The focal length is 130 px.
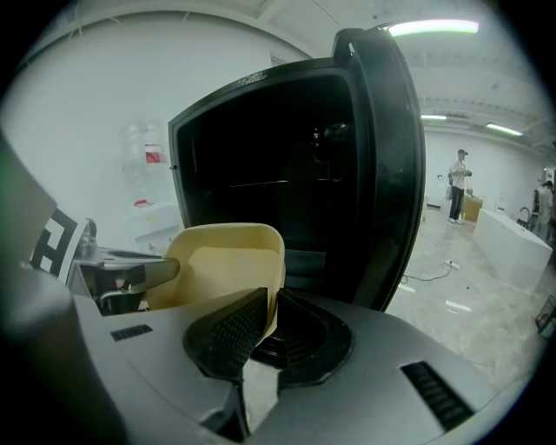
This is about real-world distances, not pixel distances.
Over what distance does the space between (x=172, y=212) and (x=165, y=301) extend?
549 millimetres

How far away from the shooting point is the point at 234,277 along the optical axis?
0.146 m

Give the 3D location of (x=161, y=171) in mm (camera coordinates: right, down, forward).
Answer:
(-585, -262, 514)

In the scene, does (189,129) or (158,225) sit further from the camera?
(158,225)

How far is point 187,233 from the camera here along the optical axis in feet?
0.505

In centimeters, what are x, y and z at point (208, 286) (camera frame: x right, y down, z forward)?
(-8.6, 8.1, 14.8)

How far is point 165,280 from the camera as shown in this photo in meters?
0.140

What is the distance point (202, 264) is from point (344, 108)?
0.291 m

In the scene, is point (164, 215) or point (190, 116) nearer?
point (190, 116)

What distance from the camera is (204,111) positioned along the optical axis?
6.70 inches

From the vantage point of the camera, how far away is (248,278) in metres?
0.143

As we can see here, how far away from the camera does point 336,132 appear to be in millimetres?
161

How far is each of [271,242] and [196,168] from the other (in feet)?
0.807

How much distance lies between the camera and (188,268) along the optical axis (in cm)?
15.8

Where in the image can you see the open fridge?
[261,156]

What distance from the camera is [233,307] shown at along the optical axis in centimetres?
7.1

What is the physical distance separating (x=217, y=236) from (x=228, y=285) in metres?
0.061

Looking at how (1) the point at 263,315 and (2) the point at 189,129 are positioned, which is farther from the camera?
(2) the point at 189,129
